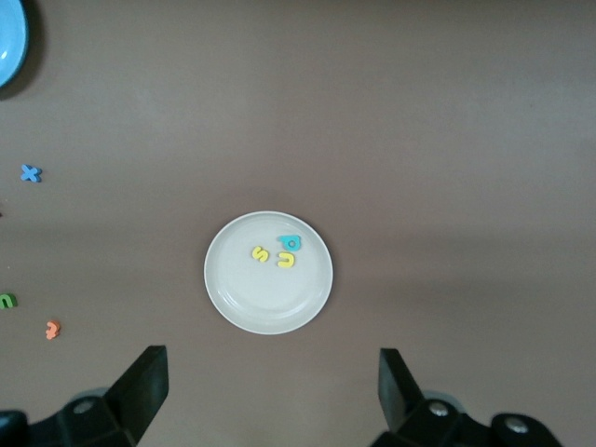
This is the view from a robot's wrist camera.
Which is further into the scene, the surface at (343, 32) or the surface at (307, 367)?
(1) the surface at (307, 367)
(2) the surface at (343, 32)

1

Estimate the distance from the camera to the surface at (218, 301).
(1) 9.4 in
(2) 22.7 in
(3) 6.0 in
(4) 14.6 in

2

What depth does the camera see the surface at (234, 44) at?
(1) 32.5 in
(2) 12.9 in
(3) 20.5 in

3

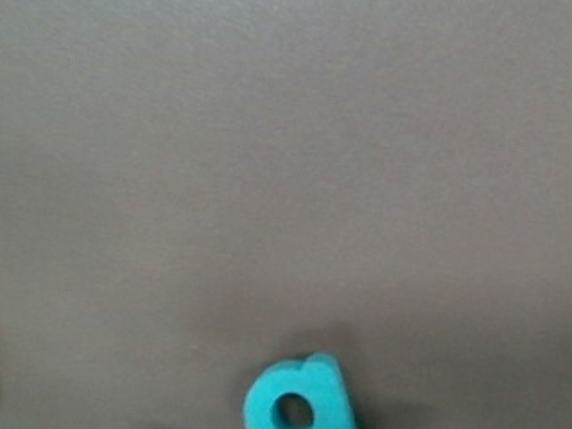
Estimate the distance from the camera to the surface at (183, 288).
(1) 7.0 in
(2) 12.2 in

1

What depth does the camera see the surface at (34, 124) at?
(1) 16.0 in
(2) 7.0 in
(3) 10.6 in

2

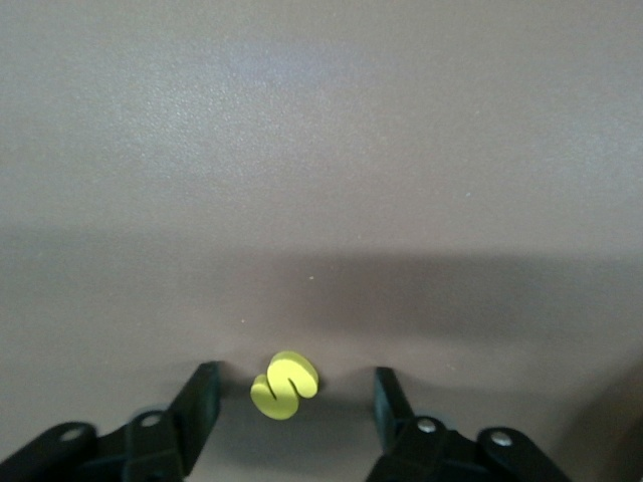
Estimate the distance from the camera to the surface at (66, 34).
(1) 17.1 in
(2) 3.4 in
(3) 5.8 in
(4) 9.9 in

3

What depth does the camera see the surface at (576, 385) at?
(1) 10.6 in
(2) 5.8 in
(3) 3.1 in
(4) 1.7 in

2

